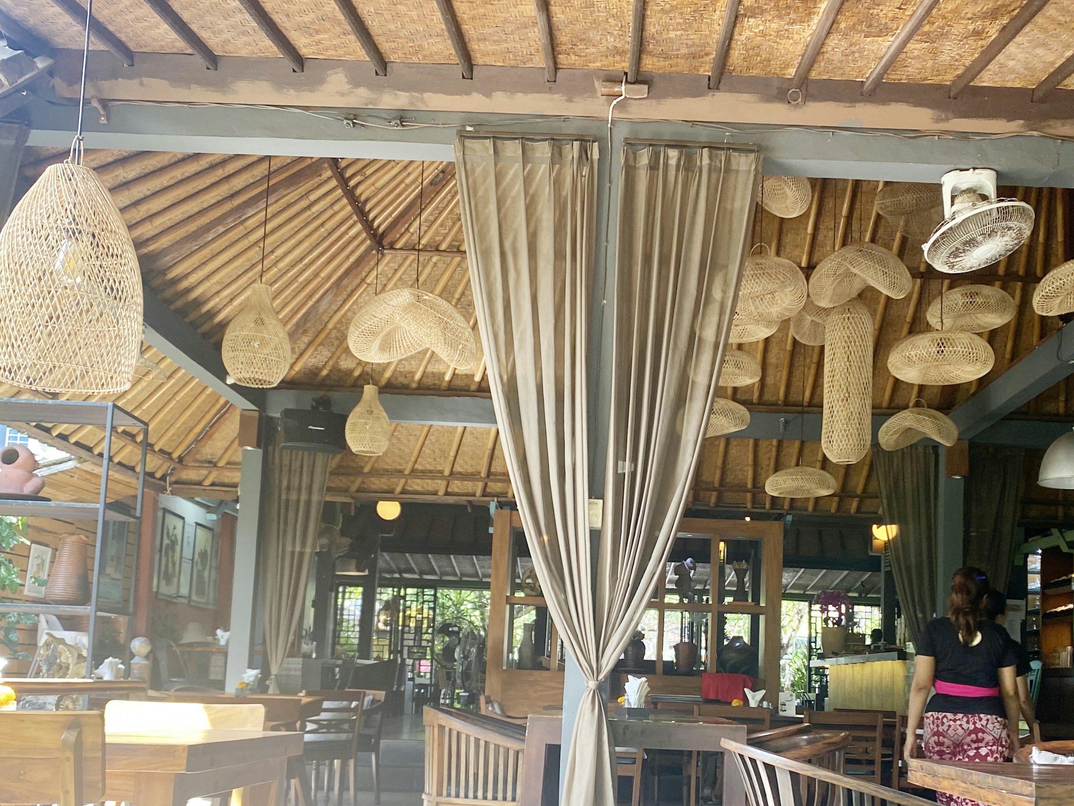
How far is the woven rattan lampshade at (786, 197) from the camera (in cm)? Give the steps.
Endpoints: (761, 197), (811, 197)
Physical size ~ 25.9 cm
Apparent size = 811 - 761 = 50 px
Focal length ~ 1100 px
Distance from the camera = focal length * physical size / apparent size = 1100 * 25.9 / 50 = 569.8 cm
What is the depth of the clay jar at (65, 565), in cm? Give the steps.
Endpoints: (67, 534), (67, 604)
Physical size ~ 31.8 cm
Apparent size = 604 - 534 = 70 px
Distance from the camera = focal length * physical size / apparent size = 1100 * 31.8 / 70 = 499.7 cm
